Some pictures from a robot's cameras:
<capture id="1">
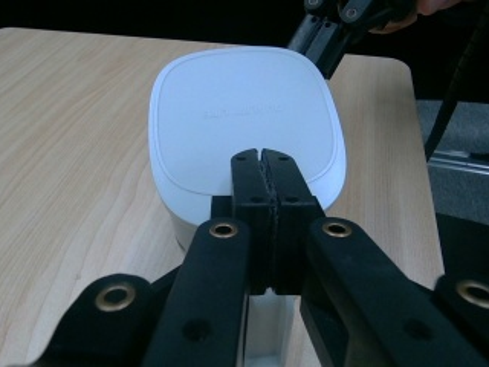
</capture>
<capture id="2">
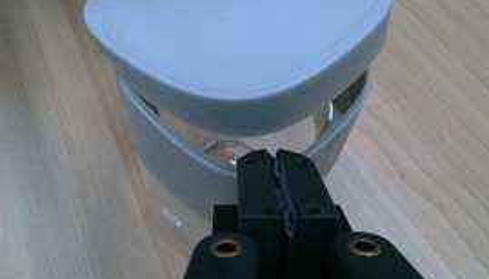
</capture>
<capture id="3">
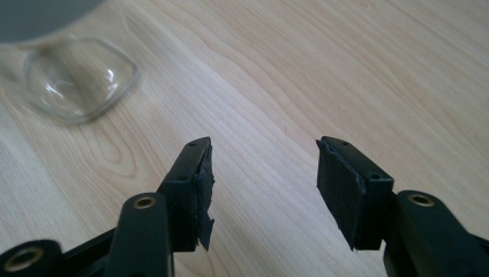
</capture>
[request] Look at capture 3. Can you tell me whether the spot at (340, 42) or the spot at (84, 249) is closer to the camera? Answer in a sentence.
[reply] Between the spot at (340, 42) and the spot at (84, 249), the one closer to the camera is the spot at (84, 249).
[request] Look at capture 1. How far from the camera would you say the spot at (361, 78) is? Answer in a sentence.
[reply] The estimated depth of the spot at (361, 78) from the camera is 38.8 centimetres.
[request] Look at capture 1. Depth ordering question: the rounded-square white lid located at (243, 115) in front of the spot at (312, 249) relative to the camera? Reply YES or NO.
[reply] NO
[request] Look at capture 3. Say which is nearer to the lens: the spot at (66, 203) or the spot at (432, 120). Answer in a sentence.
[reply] Between the spot at (66, 203) and the spot at (432, 120), the one more in the foreground is the spot at (66, 203).
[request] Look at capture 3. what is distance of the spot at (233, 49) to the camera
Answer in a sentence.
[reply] The estimated depth of the spot at (233, 49) from the camera is 22.1 centimetres.
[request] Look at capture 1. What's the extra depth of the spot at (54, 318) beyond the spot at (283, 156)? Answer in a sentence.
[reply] The additional distance from the camera to the spot at (54, 318), beyond the spot at (283, 156), is 8.8 centimetres.
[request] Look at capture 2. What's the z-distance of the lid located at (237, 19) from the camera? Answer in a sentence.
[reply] The lid located at (237, 19) has a depth from the camera of 10.4 centimetres.
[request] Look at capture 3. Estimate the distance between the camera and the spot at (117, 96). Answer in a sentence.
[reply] Relative to the camera, the spot at (117, 96) sits at a depth of 18.0 centimetres.
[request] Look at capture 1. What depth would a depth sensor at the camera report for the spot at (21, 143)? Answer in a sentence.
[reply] The spot at (21, 143) lies at roughly 31.9 centimetres from the camera.
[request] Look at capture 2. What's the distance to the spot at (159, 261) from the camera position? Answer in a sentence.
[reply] As far as I can tell, the spot at (159, 261) is 19.7 centimetres from the camera.
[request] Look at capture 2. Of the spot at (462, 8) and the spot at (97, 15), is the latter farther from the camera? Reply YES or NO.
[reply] NO
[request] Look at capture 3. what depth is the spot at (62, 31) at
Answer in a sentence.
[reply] The camera is separated from the spot at (62, 31) by 20.1 centimetres.
